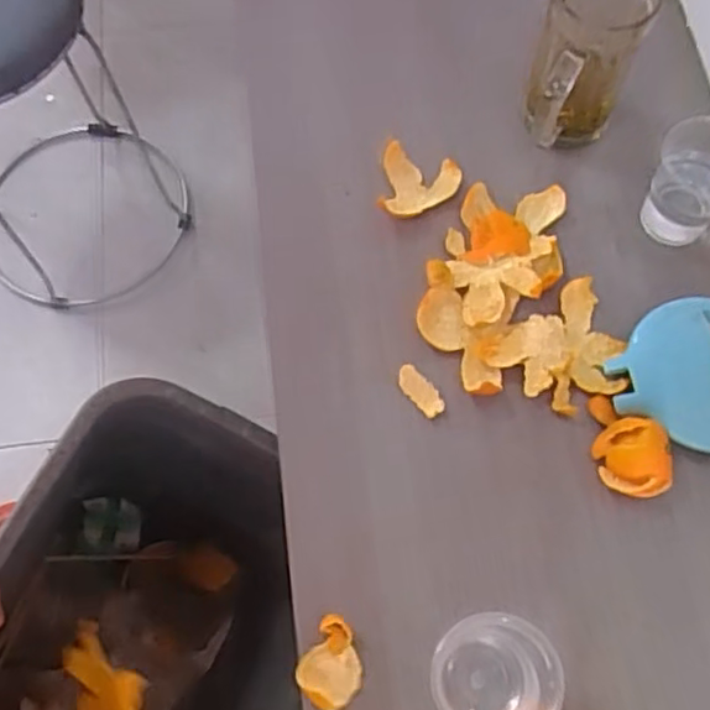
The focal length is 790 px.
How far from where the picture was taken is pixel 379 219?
2.175 ft

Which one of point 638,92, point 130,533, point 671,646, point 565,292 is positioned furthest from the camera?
point 130,533

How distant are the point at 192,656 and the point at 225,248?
25.85 inches

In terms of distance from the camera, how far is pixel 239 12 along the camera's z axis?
135.9 centimetres

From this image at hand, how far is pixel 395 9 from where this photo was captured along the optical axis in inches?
45.09

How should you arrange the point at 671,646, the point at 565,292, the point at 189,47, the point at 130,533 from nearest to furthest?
the point at 671,646, the point at 565,292, the point at 130,533, the point at 189,47

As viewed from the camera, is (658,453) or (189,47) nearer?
(658,453)

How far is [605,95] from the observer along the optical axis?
640 millimetres

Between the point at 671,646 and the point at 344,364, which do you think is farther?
the point at 344,364

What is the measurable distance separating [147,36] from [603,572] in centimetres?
132.6

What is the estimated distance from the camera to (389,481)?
577 mm

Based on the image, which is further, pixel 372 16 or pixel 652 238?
pixel 372 16

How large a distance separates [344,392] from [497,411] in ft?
0.381

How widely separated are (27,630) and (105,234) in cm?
69.7

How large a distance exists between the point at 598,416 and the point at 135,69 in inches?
50.13

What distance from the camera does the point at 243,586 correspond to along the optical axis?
0.915m

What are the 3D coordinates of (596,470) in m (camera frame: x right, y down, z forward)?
(0.173, 0.083, 0.563)

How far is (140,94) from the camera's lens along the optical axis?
61.41 inches

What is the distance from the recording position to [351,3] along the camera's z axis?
117.4 centimetres

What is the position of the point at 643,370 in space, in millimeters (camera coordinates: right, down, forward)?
(211, 11, 579)

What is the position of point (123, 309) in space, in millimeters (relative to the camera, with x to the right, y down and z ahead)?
(-375, -73, 1290)

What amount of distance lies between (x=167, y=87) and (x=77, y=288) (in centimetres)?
47.1

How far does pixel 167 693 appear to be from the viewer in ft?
2.853
